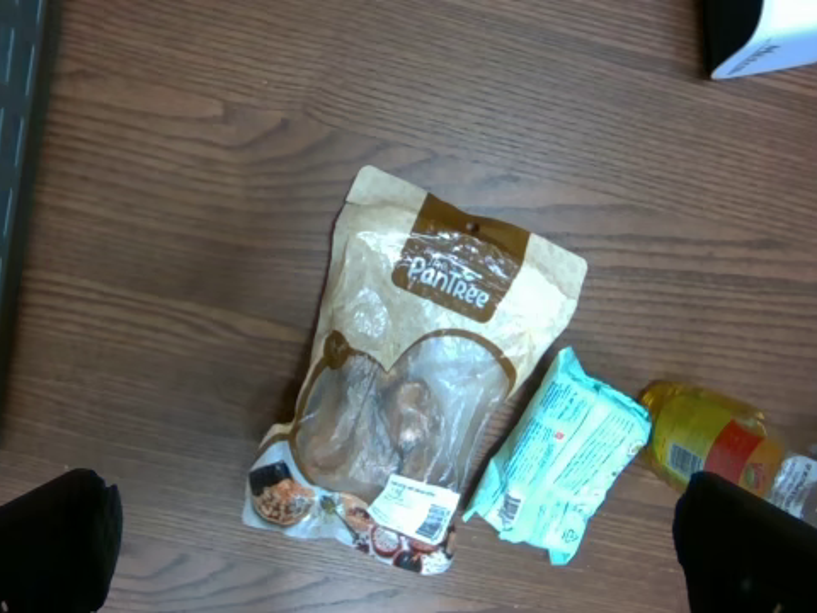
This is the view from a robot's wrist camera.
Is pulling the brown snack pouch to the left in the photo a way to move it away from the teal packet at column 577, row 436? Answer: yes
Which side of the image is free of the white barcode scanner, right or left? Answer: left
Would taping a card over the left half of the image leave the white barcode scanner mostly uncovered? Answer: yes
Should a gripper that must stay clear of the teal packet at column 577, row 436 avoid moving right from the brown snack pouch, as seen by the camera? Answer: yes
